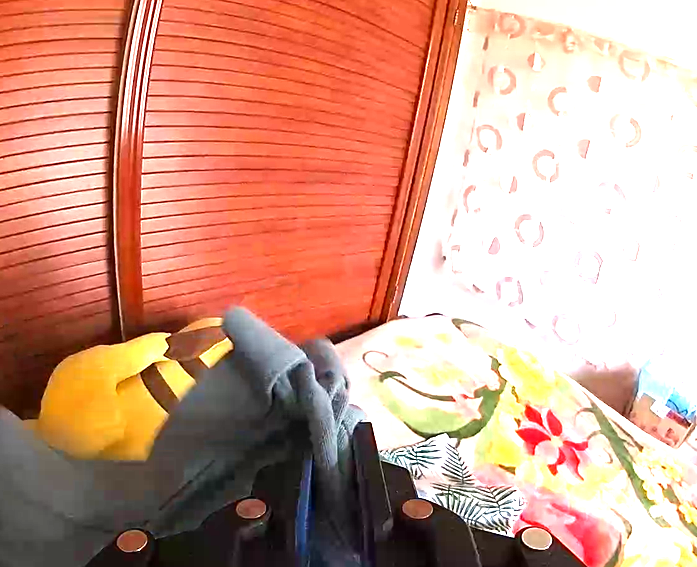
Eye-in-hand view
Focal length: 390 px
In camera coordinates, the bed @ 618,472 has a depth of 68.7 centimetres.
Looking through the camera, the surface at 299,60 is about 69.7 centimetres away.
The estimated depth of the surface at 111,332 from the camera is 63.8 centimetres.
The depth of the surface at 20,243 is 46.1 centimetres.
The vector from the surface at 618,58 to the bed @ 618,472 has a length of 164.3 centimetres.
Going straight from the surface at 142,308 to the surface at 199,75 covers 42.5 centimetres.
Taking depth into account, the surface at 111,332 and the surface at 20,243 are 25.0 centimetres apart.
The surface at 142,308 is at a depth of 65.8 centimetres.
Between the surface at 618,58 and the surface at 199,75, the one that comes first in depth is the surface at 199,75.
